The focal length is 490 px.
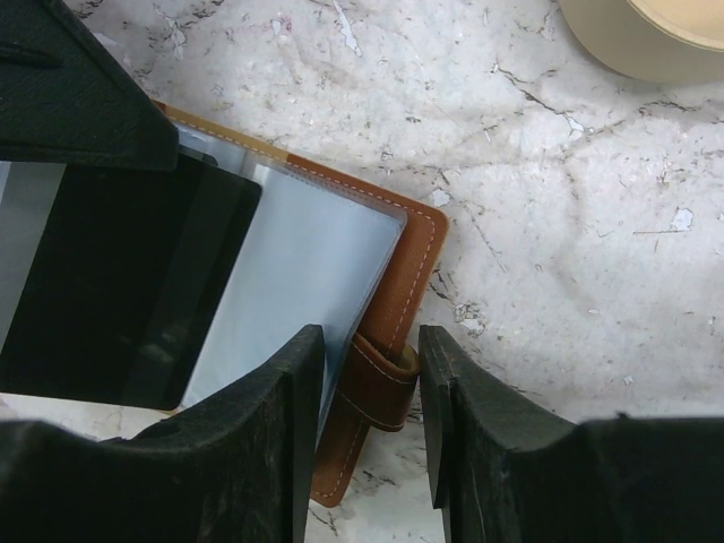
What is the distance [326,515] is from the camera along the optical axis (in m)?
0.184

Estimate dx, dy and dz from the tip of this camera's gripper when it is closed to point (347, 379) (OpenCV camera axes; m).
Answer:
(-0.007, 0.013, -0.004)

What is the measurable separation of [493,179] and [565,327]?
5.7 cm

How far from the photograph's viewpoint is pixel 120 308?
0.151 metres

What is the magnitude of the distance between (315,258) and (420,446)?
0.265ft

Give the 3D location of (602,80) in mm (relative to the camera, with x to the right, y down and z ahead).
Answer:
(79, -62, 155)

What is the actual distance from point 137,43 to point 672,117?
17.9 centimetres

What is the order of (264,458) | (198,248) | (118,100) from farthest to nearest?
1. (198,248)
2. (118,100)
3. (264,458)

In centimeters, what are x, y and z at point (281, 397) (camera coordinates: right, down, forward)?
(-1.5, 2.4, 9.4)

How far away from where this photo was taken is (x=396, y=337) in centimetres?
14.7

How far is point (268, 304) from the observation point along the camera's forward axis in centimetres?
15.7

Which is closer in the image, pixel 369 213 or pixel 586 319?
pixel 369 213

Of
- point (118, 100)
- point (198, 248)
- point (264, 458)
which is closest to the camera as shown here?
point (264, 458)

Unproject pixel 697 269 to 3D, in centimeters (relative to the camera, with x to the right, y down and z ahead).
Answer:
(11.5, -0.1, 16.0)

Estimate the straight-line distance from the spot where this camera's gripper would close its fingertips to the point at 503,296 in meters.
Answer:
0.050

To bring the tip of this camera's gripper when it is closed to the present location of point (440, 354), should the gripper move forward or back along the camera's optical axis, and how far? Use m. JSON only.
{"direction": "back", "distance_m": 0.033}

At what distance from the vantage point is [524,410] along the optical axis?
81mm

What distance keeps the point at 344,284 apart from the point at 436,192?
46 mm

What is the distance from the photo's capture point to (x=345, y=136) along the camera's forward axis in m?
0.165

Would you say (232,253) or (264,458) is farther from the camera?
(232,253)

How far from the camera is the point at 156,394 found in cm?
16.2

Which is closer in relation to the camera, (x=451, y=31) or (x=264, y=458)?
(x=264, y=458)

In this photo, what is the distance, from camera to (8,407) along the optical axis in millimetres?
190

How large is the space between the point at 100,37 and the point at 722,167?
21.2cm

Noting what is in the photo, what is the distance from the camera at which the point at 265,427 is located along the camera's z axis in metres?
0.081

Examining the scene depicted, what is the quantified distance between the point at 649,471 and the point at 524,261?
14.1cm

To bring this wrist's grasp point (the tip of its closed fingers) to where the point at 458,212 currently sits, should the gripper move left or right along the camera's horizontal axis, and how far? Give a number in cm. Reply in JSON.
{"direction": "right", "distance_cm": 2.9}
